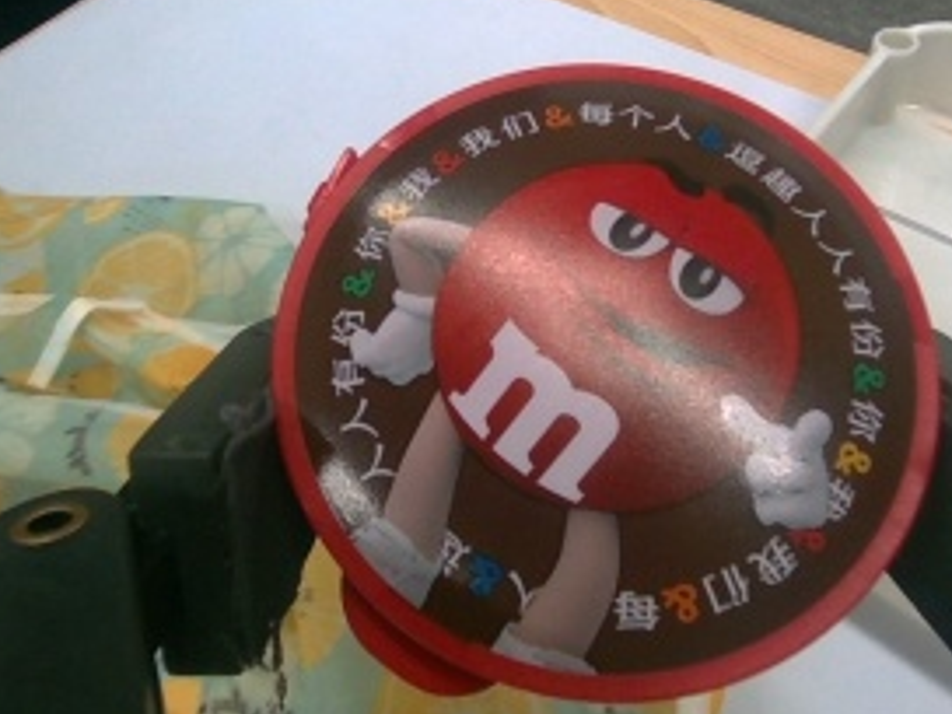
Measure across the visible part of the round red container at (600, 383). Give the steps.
True span ≈ 6.4 cm
Opposite edges: (274, 383), (932, 383)
Apparent span = 932 - 274 = 658 px
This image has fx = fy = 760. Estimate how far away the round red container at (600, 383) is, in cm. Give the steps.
Depth = focal length × true span / apparent span = 760 × 6.4 / 658 = 7.4 cm
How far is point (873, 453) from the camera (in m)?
0.072
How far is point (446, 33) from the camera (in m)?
0.381
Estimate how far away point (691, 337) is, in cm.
7.5
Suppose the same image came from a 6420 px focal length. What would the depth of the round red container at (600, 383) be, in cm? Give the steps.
Depth = focal length × true span / apparent span = 6420 × 6.4 / 658 = 62.4 cm
